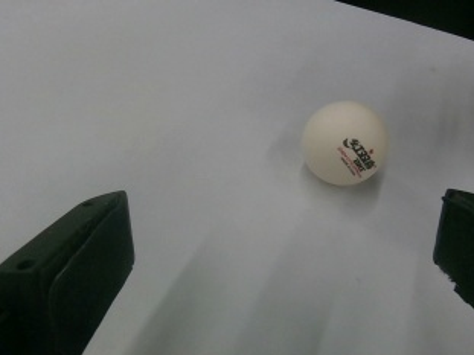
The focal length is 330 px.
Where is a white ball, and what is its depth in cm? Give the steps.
Pixel: (345, 140)
Edges: (302, 143), (387, 143)
Size in pixels = 387 - 302 = 85 px
Real size: about 3.7 cm
Depth = focal length * real size / size in pixels = 330 * 3.7 / 85 = 14.4 cm
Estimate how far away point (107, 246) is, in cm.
7.5
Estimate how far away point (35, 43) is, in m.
0.231
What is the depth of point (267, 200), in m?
0.159
